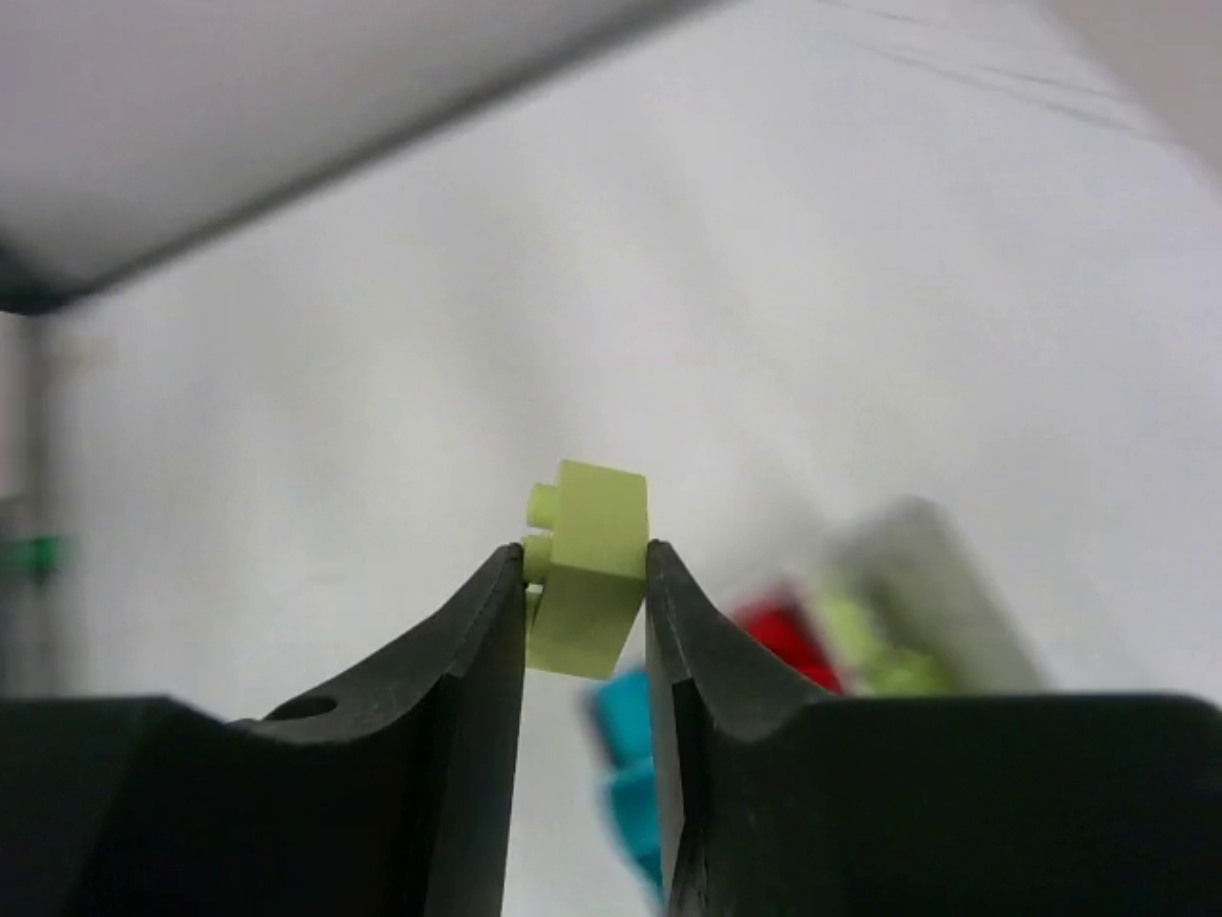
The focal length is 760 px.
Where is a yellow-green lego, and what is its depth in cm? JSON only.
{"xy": [587, 553], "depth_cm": 14.4}
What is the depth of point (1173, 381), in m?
0.366
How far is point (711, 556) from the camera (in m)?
0.382
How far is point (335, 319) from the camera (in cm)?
48.8
